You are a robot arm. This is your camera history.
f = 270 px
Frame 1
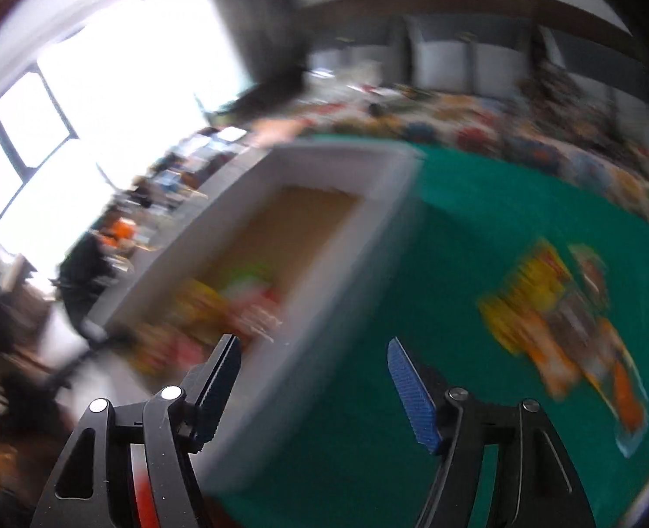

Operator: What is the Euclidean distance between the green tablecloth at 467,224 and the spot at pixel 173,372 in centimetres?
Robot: Roughly 45.8 centimetres
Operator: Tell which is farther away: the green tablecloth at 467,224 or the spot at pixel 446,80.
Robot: The spot at pixel 446,80
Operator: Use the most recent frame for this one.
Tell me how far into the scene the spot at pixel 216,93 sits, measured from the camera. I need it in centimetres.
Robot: Roughly 211.7 centimetres
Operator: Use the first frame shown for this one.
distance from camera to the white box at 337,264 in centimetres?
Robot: Roughly 24.9 centimetres
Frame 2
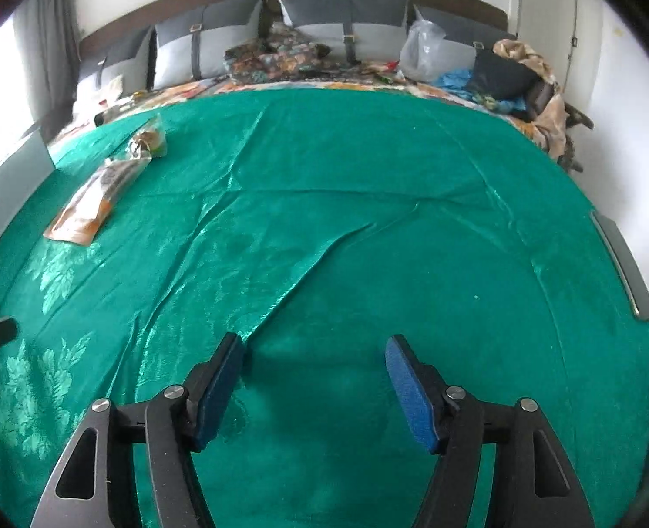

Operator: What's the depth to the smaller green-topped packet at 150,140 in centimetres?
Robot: Roughly 25.1 centimetres
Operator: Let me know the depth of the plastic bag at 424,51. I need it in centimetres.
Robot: Roughly 81.5 centimetres
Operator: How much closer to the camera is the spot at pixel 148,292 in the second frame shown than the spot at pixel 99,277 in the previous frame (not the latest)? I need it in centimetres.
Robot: 34.4 centimetres
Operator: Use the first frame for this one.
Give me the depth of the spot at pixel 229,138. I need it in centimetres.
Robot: Roughly 85.2 centimetres
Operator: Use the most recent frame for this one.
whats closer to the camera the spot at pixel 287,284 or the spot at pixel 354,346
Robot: The spot at pixel 354,346
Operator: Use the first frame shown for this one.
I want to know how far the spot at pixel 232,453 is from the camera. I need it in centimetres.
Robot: Roughly 17.6 centimetres
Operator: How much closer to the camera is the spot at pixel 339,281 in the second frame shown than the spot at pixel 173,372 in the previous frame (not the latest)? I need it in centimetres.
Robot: 13.1 centimetres
